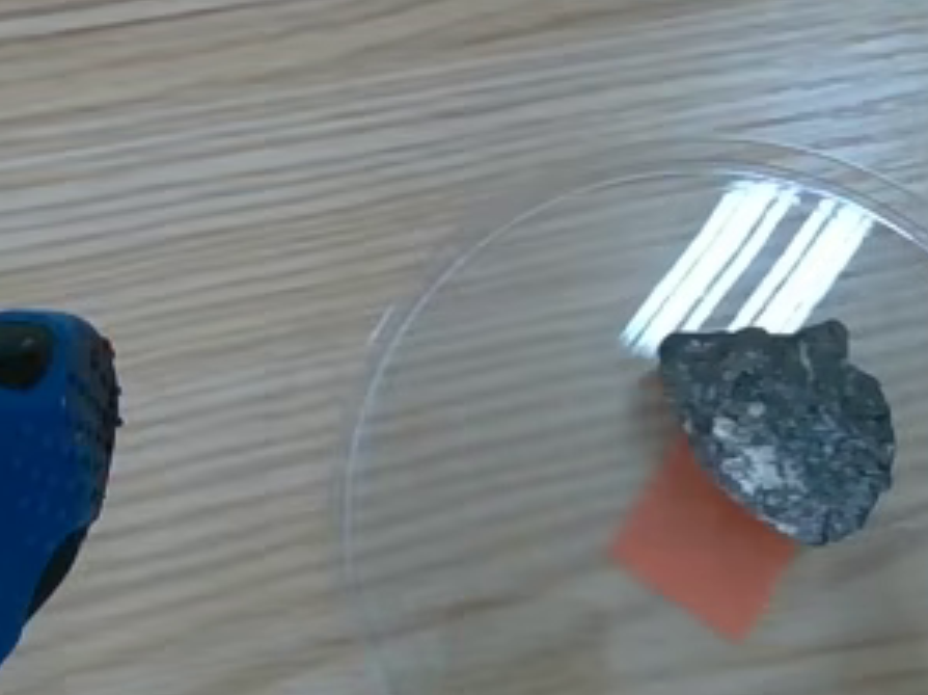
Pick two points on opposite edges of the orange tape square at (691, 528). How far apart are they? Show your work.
Real size: about 2.1 cm
Endpoints: (638, 494), (777, 583)
Size in the image = sqrt((777 - 638)^2 + (583 - 494)^2) = 165 px
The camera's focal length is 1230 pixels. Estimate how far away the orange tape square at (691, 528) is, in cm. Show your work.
Depth = focal length * real size / size in the image = 1230 * 2.1 / 165 = 15.7 cm
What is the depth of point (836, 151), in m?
0.171
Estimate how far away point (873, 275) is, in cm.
16.6
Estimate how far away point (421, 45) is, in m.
0.175
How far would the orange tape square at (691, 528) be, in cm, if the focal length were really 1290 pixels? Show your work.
Depth = focal length * real size / size in the image = 1290 * 2.1 / 165 = 16.4 cm
